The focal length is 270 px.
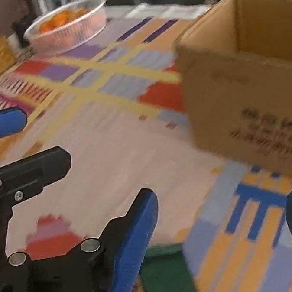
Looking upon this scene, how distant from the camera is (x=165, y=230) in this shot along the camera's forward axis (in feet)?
0.90

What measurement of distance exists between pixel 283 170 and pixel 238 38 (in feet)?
0.62

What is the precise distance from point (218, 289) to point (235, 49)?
0.30 metres

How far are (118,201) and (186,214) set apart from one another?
0.08 meters

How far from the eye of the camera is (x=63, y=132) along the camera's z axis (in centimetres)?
43.3

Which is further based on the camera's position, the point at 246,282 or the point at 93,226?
the point at 93,226

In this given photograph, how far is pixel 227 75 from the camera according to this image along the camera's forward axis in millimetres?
208

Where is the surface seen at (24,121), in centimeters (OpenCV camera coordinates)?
(-9.1, -1.5, 18.1)

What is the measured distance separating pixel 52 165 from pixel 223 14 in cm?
25.6

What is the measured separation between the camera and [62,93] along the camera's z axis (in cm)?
52.1

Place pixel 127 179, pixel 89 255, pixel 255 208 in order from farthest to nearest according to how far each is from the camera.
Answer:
1. pixel 127 179
2. pixel 255 208
3. pixel 89 255

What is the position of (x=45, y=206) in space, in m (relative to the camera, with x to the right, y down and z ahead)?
(-0.141, 0.082, 0.342)

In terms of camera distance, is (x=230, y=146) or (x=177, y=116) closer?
(x=230, y=146)

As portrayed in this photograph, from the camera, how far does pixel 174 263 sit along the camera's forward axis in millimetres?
236

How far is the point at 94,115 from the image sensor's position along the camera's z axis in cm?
44.1

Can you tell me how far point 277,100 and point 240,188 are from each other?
12.0 centimetres

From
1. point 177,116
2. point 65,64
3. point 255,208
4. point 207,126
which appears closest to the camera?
point 255,208

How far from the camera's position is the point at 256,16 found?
0.29 metres

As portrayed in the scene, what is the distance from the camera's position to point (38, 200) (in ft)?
1.16

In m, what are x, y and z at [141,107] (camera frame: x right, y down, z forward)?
(-0.009, -0.059, 0.419)

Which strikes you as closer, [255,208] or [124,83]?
[255,208]

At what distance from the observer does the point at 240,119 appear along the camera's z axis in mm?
239

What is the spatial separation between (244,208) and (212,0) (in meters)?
0.69
